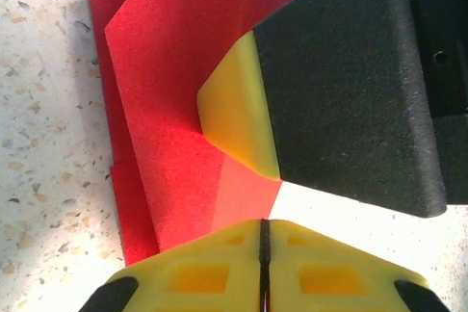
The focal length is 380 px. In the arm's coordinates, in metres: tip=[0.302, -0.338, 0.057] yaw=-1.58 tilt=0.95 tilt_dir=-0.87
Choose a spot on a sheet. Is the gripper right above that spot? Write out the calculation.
Sheet: pixel (169, 52)
Where the gripper would land: (175, 213)
Gap right in the picture ≈ -0.005 m
Gap up in the picture ≈ 0.052 m
Picture right, in the arm's axes = (cos(yaw), sin(yaw)) = (cos(-1.58), sin(-1.58)) = (-0.009, -1.000)
Picture up, in the arm's axes = (-sin(yaw), cos(yaw)) = (1.000, -0.009)
Move = gap right × picture right + gap up × picture up = -0.005 × (-0.009, -1.000) + 0.052 × (1.000, -0.009) = (0.052, 0.005) m
Target = tip + move = (0.302, -0.338) + (0.052, 0.005) = (0.354, -0.333) m
Length of the move = √(0.052² + 0.005²) = 0.052 m
Lined up (within 0.02 m)? 0.052 ≥ 0.02, so no
